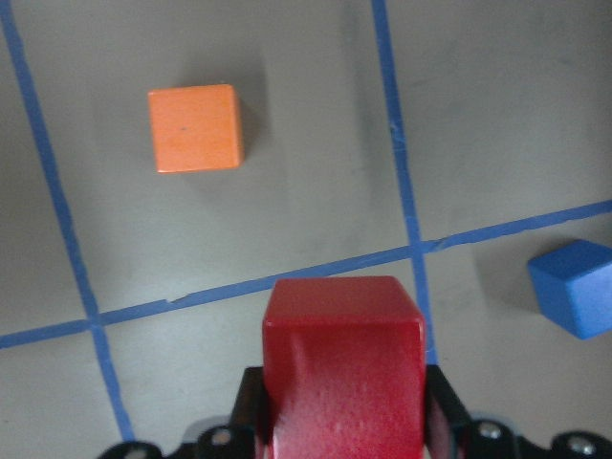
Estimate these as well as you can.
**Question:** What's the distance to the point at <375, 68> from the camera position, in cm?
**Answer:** 31.3 cm

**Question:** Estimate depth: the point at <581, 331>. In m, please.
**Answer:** 0.308 m

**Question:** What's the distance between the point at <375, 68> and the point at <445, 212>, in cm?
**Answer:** 11.8 cm

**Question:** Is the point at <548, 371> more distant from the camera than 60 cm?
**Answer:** nope

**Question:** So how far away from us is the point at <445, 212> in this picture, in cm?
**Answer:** 33.6 cm

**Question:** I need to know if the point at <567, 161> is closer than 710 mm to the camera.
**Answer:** yep

